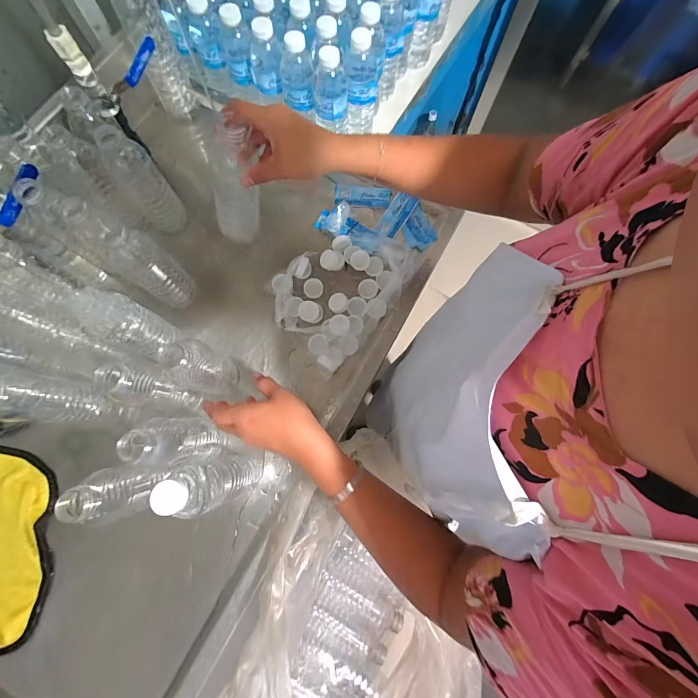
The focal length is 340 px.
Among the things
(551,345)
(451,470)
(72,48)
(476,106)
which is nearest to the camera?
(551,345)

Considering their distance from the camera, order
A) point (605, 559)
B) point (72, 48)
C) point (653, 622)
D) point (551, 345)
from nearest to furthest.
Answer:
point (653, 622) < point (605, 559) < point (551, 345) < point (72, 48)

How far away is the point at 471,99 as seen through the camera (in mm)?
1285

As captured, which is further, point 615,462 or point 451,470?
point 451,470

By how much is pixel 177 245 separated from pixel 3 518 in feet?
1.525

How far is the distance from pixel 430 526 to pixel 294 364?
0.949 ft

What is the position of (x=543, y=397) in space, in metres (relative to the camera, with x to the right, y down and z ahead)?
(0.121, 0.030, 0.208)

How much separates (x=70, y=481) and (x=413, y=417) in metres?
0.478

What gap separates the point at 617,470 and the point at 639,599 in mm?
54

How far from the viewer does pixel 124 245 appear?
0.389 meters

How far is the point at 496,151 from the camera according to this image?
0.362 metres

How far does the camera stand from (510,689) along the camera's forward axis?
0.220m

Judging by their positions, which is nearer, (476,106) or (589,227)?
(589,227)

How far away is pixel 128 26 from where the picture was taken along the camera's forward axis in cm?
48.1

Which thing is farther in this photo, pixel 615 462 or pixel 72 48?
pixel 72 48

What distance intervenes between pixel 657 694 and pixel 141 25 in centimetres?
81.5

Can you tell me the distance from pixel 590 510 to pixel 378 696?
2.005ft

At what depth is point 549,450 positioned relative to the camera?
19.6cm

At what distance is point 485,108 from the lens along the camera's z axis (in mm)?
1331

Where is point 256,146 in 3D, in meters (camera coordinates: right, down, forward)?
(-0.114, -0.250, 0.414)

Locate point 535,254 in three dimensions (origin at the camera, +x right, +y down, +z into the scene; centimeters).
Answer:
(14.6, -7.4, 26.3)

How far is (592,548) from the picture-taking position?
0.559ft

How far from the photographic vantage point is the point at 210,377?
19.82 inches
